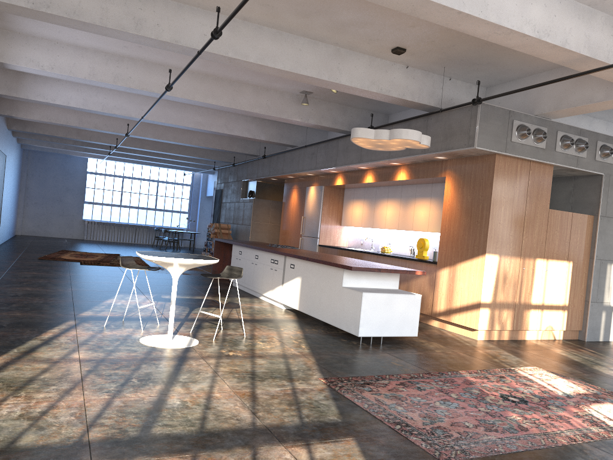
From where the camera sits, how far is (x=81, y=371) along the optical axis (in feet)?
14.6

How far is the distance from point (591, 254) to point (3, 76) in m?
11.5

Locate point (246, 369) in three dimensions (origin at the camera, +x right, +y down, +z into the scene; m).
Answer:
(-0.77, 1.20, 4.99)

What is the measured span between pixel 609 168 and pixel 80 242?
1926 centimetres

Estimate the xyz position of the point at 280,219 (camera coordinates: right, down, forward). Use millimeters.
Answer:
(-1471, -667, 16028)

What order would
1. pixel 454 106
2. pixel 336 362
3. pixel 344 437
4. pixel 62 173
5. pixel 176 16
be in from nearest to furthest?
pixel 344 437, pixel 336 362, pixel 176 16, pixel 454 106, pixel 62 173

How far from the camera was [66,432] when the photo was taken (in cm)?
321

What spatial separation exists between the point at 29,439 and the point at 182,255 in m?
3.00

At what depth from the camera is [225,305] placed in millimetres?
8657

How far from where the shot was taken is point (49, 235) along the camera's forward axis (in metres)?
22.7

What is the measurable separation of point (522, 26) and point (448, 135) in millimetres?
2739

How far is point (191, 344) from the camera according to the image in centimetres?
575

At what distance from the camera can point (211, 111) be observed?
12.5m

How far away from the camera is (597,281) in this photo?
28.3 ft

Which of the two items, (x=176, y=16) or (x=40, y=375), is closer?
(x=40, y=375)

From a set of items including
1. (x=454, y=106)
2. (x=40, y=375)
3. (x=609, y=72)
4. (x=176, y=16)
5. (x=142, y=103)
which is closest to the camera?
(x=40, y=375)

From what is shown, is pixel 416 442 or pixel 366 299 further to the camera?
pixel 366 299

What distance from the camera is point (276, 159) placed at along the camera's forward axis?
46.6 ft

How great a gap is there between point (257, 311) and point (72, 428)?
5.17 metres

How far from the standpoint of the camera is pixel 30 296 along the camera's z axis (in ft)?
25.4

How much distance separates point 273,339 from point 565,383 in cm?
328

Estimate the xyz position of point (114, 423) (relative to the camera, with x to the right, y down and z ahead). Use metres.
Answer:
(-1.38, 1.17, 3.41)

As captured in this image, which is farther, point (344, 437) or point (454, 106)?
point (454, 106)
